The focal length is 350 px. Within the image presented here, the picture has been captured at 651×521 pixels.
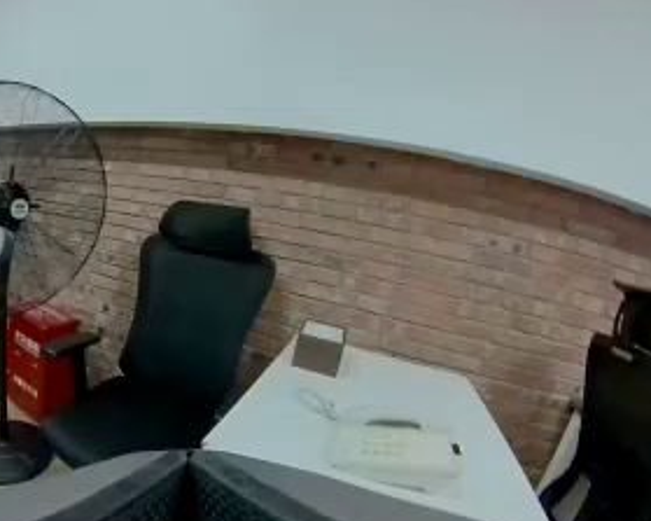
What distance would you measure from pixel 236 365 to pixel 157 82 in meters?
1.136

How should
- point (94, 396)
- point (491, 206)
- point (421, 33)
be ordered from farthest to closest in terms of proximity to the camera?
1. point (491, 206)
2. point (421, 33)
3. point (94, 396)

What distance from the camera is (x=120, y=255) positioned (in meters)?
1.369

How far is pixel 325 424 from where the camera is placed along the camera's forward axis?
696mm

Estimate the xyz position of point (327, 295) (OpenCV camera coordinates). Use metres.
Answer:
(0.011, 0.127, 1.321)

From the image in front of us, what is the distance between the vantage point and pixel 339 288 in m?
1.318

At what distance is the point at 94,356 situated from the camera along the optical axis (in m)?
1.391

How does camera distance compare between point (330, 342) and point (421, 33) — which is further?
point (421, 33)

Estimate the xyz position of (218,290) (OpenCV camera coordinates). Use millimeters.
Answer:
(-369, 106, 1196)

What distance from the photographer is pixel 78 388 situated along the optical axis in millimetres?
928

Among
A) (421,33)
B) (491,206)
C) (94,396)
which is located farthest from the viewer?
(491,206)

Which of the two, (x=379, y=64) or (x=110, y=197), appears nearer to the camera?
(x=379, y=64)

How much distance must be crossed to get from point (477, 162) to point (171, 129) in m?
1.149

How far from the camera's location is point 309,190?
131.7 centimetres

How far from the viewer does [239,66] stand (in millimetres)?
1186

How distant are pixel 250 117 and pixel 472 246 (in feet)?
2.898

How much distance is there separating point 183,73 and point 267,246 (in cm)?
74.8

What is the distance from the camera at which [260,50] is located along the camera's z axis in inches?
46.41

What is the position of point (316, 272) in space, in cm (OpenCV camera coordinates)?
(-3.3, 4.2, 132.2)

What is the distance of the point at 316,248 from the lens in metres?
1.321

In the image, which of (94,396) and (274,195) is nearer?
(94,396)

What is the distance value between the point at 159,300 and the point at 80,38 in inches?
50.99

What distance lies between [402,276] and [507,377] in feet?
1.761
